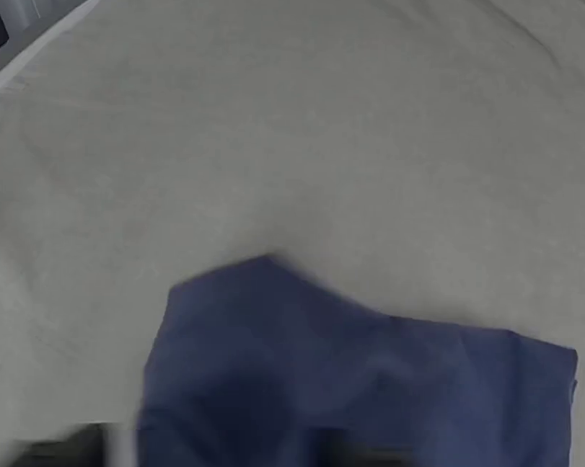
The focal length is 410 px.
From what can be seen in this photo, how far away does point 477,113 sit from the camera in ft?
1.07

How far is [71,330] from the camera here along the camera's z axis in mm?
200

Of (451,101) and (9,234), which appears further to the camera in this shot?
(451,101)

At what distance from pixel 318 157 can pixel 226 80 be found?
0.365 ft

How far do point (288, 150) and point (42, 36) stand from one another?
32.5 centimetres

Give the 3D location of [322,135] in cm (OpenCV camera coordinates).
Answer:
(2.3, -7.1, 29.5)

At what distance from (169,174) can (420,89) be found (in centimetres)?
22.4

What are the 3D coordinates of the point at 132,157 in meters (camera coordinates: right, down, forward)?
(-0.111, -0.055, 0.270)

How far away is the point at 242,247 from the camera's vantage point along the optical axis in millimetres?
239

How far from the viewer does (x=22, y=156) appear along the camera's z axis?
10.46 inches

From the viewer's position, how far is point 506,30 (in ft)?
1.43

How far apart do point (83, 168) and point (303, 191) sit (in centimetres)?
15.5

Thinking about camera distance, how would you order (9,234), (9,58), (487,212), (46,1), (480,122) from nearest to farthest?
(9,234) → (487,212) → (480,122) → (9,58) → (46,1)

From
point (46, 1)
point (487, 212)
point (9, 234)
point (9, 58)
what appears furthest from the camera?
point (46, 1)

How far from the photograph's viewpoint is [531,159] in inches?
11.91

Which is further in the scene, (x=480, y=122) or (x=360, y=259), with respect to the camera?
(x=480, y=122)

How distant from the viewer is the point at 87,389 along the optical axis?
0.18m

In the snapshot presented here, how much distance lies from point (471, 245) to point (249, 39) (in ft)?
0.87

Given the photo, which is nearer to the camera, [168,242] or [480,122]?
[168,242]

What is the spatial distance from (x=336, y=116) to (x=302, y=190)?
3.14 inches

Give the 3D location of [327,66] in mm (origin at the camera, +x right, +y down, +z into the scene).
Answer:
(35, -146, 343)

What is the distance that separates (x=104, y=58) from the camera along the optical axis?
1.109ft

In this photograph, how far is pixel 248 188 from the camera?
0.863 feet
